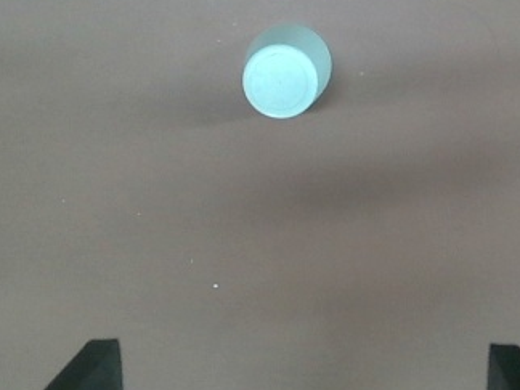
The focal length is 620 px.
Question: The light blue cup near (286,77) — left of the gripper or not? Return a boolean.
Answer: True

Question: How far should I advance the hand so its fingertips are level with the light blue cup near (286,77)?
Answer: Approx. 0.309m

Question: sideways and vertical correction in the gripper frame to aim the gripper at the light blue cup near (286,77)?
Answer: 0.035m left, 0.065m up

